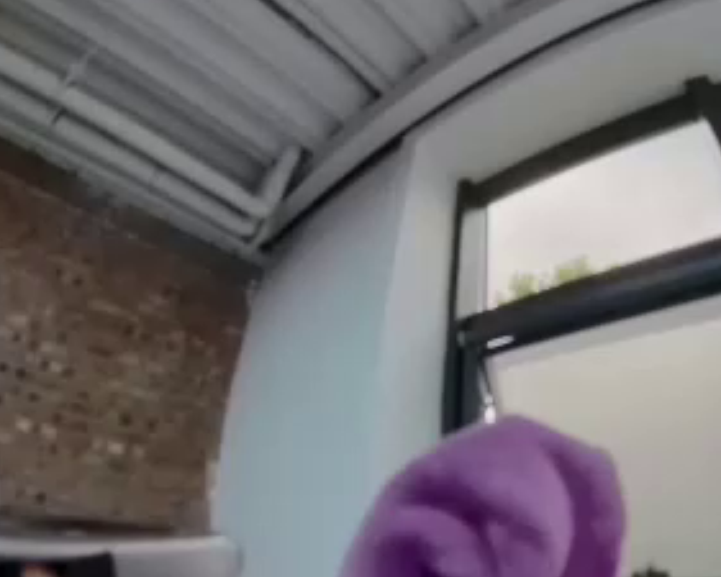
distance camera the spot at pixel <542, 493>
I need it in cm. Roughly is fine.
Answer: I'd say 8 cm.
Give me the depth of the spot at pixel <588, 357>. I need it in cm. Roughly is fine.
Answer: Roughly 90 cm.
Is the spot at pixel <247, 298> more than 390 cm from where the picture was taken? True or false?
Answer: False
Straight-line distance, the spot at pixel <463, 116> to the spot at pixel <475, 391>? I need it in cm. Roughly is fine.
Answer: Roughly 89 cm in a straight line.
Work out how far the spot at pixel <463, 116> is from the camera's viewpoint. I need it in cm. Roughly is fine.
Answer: Depth: 126 cm.
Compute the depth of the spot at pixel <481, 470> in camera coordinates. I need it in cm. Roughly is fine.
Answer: The spot at pixel <481, 470> sits about 9 cm away.
